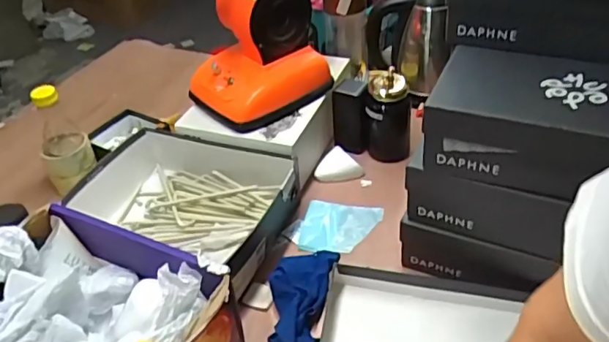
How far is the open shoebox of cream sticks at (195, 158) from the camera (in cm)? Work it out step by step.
Opposite edges: (76, 184), (283, 228)
True size ≈ 34.7 cm
Apparent size = sqrt((283 - 76)^2 + (228 - 184)^2) = 212 px
Focal length ≈ 560 px
Distance from the camera = focal length * true size / apparent size = 560 * 34.7 / 212 = 91.7 cm
